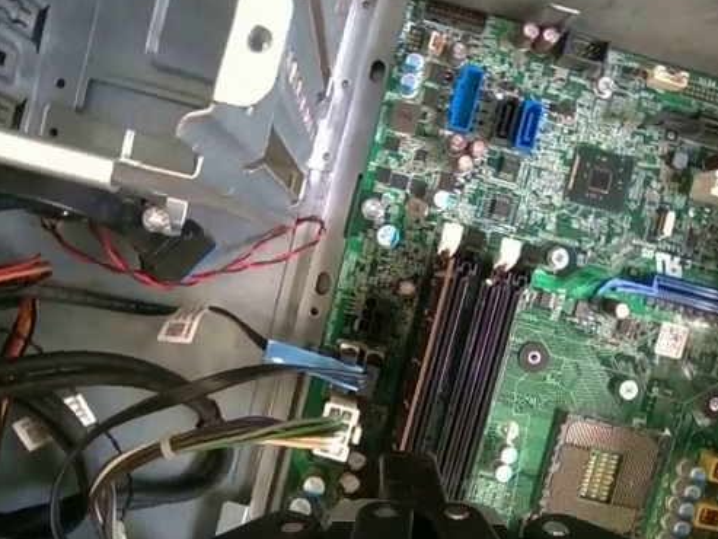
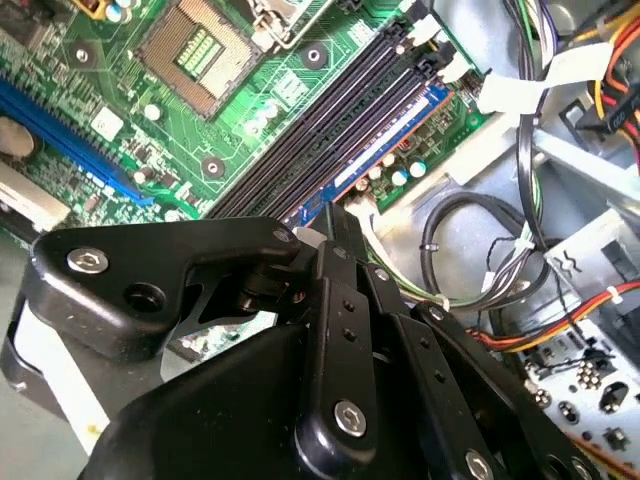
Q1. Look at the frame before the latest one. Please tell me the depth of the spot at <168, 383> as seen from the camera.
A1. Looks like 198 millimeters.

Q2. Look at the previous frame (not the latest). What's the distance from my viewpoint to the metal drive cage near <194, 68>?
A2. Maybe 229 millimeters.

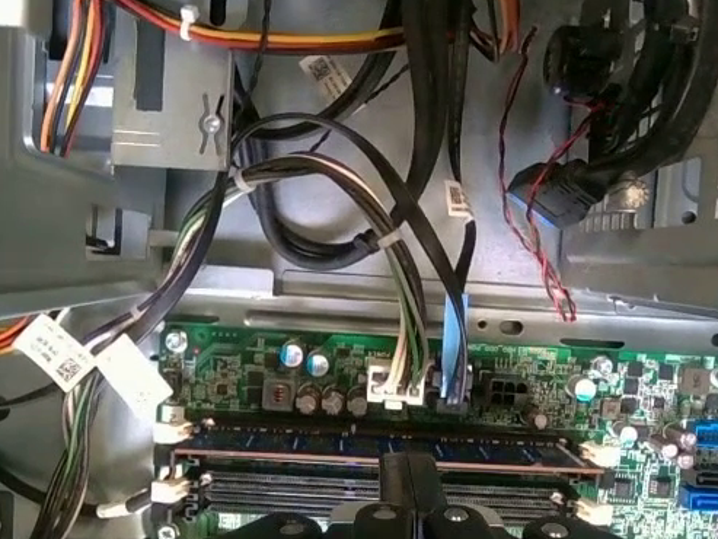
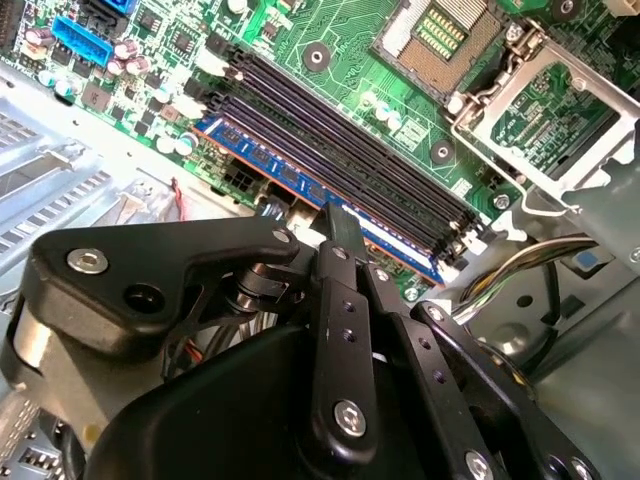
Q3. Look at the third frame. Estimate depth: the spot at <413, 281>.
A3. The camera is 157 millimeters from the spot at <413, 281>.

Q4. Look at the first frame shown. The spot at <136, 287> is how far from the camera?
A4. Looks like 227 millimeters.

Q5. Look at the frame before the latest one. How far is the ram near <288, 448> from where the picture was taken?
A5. I'd say 187 millimeters.

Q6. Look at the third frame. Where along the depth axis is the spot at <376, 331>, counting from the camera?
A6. Roughly 218 millimeters from the viewpoint.

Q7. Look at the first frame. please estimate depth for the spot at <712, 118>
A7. Estimated at 206 millimeters.

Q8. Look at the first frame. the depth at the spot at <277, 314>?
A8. The spot at <277, 314> sits about 229 millimeters away.

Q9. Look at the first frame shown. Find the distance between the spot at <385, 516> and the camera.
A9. Maybe 111 millimeters.

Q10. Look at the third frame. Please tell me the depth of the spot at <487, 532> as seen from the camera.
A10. It's about 103 millimeters away.

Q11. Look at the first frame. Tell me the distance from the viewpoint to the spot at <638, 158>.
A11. Around 218 millimeters.

